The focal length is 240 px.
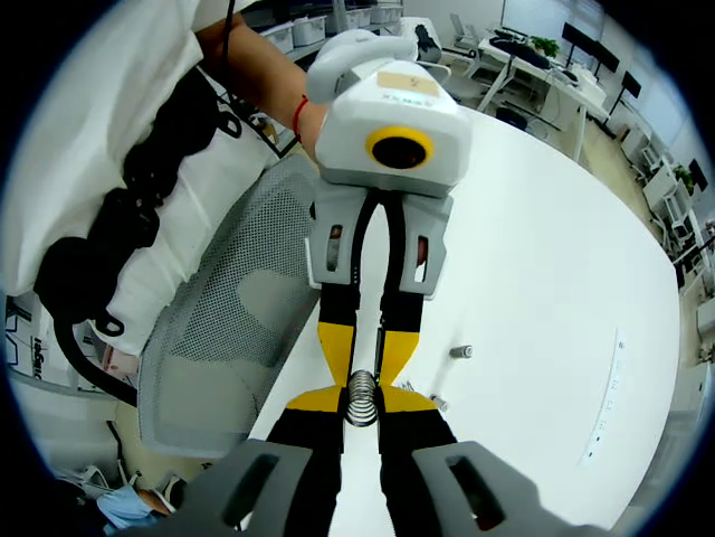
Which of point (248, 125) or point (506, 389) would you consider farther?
point (506, 389)

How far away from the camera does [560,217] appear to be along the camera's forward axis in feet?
1.170

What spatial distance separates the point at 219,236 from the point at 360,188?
0.664 ft

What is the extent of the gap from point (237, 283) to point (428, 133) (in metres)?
0.290

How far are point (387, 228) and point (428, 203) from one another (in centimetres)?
24.0

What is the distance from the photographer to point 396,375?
0.135 meters

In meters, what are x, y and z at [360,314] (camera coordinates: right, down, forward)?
(-0.003, 0.053, 0.327)

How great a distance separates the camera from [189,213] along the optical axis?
0.151 metres

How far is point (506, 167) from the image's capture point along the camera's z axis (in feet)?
1.344

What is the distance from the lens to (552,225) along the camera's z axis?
0.352 m

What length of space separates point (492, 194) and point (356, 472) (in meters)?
0.522

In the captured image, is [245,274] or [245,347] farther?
[245,347]

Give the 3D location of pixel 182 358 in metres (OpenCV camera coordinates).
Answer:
(-0.232, 0.105, 0.226)

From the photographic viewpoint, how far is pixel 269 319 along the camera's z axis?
13.52 inches

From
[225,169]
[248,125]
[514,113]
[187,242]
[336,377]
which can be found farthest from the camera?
[514,113]

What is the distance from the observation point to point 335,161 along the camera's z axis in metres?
0.105

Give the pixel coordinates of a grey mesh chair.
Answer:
(213, 324)

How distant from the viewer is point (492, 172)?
40.4 cm
